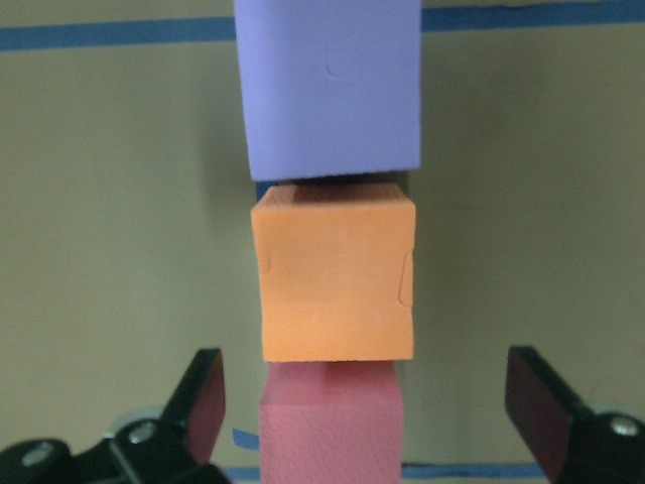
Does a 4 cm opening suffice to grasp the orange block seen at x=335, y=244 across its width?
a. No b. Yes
a.
